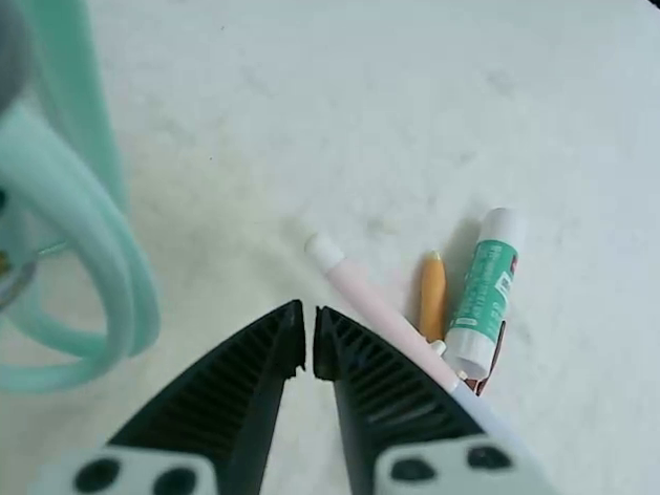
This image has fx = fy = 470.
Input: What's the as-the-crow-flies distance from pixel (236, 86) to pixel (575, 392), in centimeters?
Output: 23 centimeters.
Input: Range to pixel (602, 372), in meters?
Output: 0.25 meters.
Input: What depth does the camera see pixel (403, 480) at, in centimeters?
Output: 7 centimeters.
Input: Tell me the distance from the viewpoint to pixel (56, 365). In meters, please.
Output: 0.18 meters.
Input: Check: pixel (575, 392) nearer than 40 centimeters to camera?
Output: Yes.
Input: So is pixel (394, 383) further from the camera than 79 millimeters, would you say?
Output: Yes.
